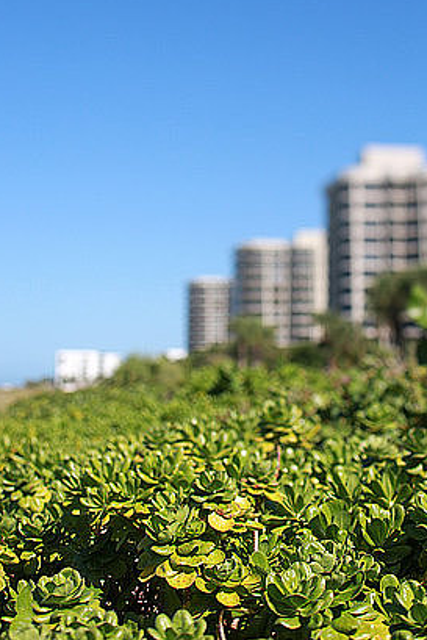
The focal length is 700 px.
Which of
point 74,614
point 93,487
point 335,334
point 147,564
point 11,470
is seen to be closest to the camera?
point 74,614

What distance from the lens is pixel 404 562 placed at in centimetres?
249

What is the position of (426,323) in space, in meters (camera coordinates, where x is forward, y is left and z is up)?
(4.53, -1.39, -0.02)

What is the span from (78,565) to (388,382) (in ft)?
16.9

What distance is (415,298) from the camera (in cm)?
469

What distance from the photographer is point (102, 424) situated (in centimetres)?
653

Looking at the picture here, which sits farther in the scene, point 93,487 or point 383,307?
point 383,307

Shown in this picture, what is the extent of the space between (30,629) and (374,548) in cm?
116

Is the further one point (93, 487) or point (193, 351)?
point (193, 351)

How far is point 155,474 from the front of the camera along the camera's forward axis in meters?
2.68

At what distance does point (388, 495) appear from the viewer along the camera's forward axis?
2.50 m

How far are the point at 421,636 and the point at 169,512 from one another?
2.61ft

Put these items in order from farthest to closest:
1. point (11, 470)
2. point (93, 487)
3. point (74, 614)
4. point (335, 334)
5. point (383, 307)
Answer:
point (383, 307), point (335, 334), point (11, 470), point (93, 487), point (74, 614)

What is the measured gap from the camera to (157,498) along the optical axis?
227 centimetres

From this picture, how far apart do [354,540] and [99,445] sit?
2.45 metres

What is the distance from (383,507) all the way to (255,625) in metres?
0.66

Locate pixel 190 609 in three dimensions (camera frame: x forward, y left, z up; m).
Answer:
(2.13, 0.07, -0.88)

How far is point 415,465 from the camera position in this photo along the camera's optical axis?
308 cm

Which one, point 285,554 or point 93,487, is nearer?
point 285,554

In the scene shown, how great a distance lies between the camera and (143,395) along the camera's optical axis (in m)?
10.1

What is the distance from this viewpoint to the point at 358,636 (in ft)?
5.84

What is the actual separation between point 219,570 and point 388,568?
0.61 m

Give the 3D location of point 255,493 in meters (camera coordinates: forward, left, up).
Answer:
(2.57, -0.16, -0.64)
